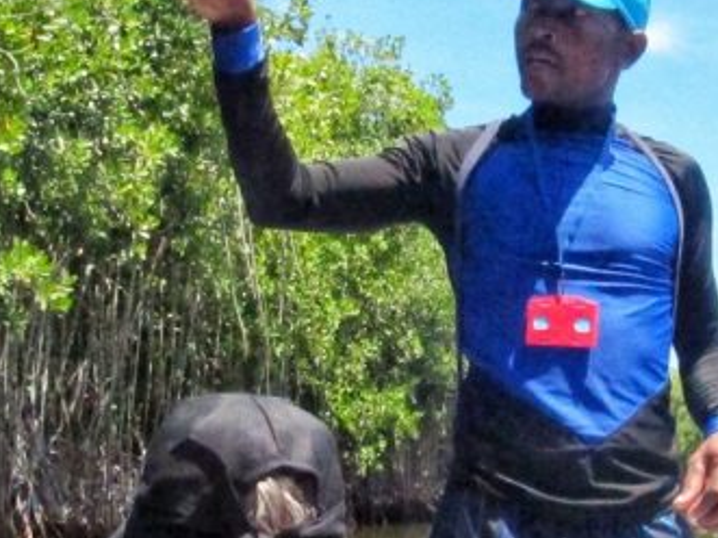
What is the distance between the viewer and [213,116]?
48.3ft

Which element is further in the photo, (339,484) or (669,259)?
(669,259)

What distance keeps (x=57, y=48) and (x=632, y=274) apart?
7556mm

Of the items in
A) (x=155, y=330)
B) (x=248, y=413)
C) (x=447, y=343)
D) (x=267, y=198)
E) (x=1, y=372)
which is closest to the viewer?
(x=248, y=413)

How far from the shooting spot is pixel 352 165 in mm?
2636

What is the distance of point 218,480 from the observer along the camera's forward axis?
5.90ft

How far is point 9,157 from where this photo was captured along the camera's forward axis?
10193mm

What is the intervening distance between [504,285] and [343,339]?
1765 cm

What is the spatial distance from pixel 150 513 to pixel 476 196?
3.36 feet

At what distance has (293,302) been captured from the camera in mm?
18177

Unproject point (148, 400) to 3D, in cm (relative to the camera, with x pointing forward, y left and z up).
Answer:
(1758, 248, -156)

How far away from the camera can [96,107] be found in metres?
11.5

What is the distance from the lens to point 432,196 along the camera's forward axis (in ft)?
8.92

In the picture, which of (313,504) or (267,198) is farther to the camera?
(267,198)

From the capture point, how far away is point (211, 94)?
47.1 ft

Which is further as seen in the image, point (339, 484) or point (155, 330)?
point (155, 330)

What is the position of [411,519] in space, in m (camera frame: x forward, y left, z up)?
(25.48, -0.91, -4.36)

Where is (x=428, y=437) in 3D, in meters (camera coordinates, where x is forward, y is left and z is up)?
(25.70, -1.22, -2.95)

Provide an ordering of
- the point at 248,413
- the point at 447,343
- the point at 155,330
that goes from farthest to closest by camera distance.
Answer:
the point at 447,343 → the point at 155,330 → the point at 248,413

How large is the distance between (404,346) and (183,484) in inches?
784

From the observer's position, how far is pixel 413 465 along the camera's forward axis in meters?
25.6

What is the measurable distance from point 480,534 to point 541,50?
34.1 inches

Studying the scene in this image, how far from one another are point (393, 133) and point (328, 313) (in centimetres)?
607
